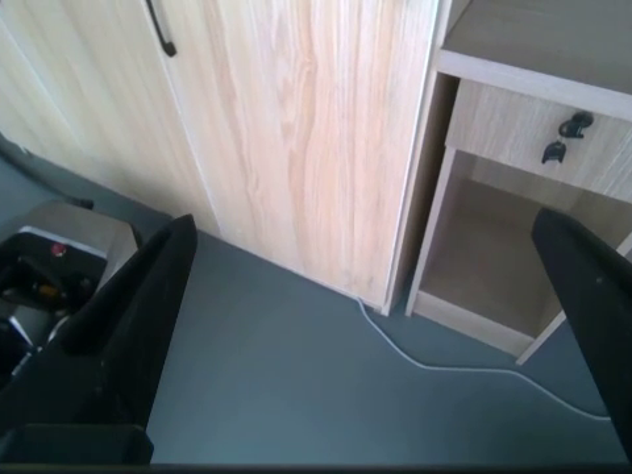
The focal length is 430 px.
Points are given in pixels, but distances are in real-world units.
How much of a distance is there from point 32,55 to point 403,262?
87.4 centimetres

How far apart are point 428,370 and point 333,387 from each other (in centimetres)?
22.9

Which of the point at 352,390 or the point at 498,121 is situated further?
the point at 352,390

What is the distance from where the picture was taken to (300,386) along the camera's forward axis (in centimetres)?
100.5

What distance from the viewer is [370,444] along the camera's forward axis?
933mm

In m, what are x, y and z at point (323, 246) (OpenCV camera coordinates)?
(0.016, 0.022, 0.931)

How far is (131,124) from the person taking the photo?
0.922 metres

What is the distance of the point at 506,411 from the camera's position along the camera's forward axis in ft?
3.202

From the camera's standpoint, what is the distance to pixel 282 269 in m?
1.200

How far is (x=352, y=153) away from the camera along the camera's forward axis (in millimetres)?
700

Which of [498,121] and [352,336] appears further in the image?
[352,336]

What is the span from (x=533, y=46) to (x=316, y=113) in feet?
0.986

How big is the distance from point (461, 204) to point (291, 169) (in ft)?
1.758

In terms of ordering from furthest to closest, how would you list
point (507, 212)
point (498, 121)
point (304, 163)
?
point (507, 212) → point (304, 163) → point (498, 121)

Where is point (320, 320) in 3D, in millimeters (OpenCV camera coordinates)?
(12, 213, 1107)

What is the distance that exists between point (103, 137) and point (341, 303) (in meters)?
0.692

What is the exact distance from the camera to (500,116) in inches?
22.31

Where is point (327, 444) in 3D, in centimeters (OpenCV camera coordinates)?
(2.4, 44.5, 93.2)

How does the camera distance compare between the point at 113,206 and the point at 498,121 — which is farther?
the point at 113,206

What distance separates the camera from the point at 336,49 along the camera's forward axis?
57.8 cm

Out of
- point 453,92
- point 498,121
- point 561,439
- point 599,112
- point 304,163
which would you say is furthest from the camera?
point 561,439

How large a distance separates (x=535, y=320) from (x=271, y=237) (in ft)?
2.003

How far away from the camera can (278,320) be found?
1107 millimetres
